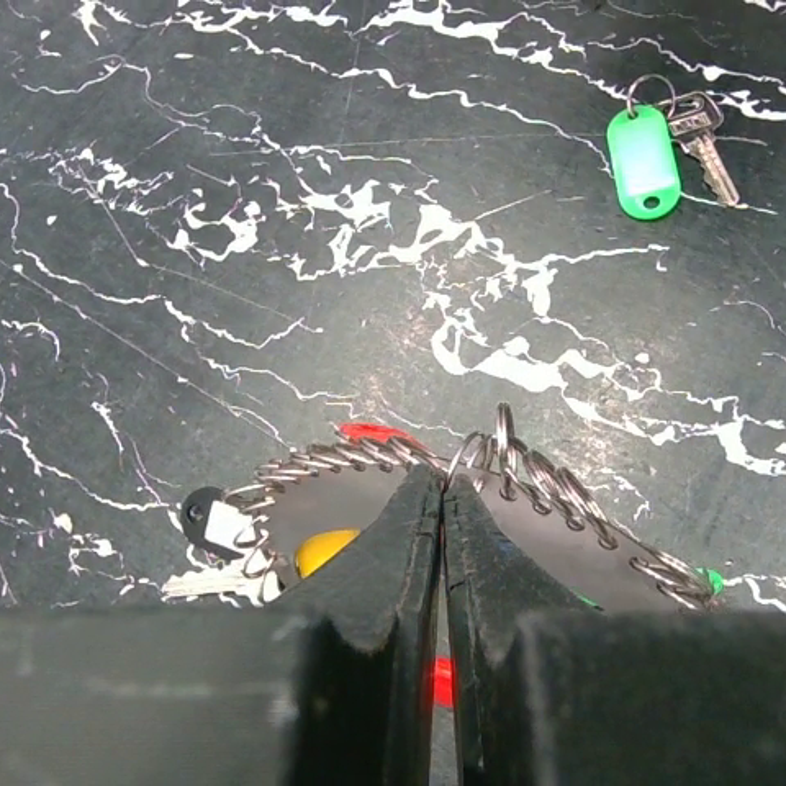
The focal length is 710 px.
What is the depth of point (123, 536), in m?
0.260
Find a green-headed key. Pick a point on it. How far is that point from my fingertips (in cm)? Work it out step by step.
Where the fingertips would meet: pixel (440, 484), depth ≈ 14.9 cm
Green-headed key: pixel (641, 138), depth ≈ 26.3 cm
Ahead = object depth - fingertip depth = 26.3 - 14.9 = 11.4 cm
Right of the fingertips ≈ 7.3 cm
Down from the fingertips ≈ -11.5 cm
Straight-line distance = √(ahead² + right² + down²) = √(11.4² + 7.3² + (-11.5)²) = 17.8 cm
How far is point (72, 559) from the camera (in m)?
0.262
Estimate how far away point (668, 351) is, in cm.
23.9
